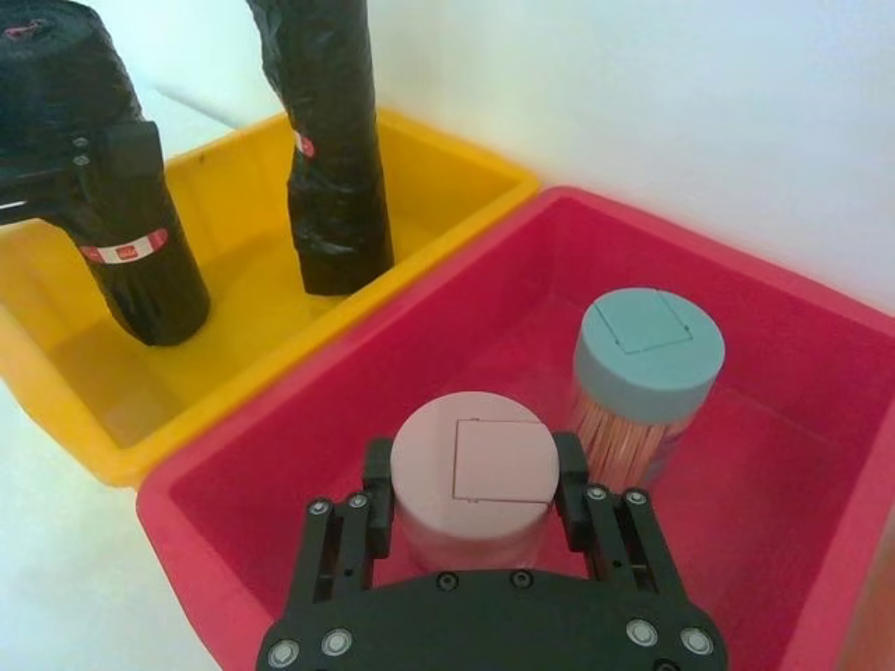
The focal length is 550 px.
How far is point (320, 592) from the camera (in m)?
0.115
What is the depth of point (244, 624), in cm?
14.4
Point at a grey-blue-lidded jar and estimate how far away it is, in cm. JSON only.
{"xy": [650, 348], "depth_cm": 18.7}
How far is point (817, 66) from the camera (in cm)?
20.1
